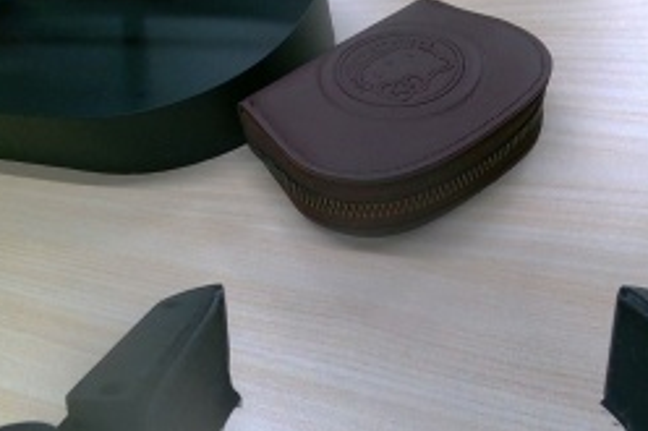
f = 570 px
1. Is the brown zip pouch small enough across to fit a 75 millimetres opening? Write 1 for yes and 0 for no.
0
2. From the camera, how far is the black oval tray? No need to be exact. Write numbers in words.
two hundred eighty-four millimetres
